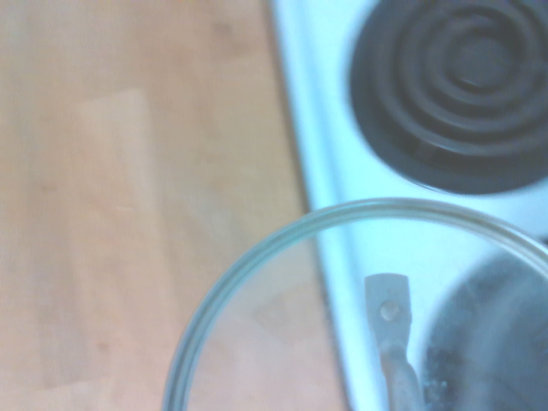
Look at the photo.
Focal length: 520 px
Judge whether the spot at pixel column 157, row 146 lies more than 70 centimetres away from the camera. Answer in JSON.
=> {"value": false}
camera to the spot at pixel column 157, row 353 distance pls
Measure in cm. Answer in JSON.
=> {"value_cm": 35.4}
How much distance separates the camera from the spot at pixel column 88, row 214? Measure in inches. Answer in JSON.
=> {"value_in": 14.9}
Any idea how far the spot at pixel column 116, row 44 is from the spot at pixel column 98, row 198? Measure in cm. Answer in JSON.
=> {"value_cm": 11.9}
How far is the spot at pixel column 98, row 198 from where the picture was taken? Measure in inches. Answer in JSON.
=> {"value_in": 14.9}
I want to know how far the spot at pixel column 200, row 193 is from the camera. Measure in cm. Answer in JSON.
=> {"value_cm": 37.0}
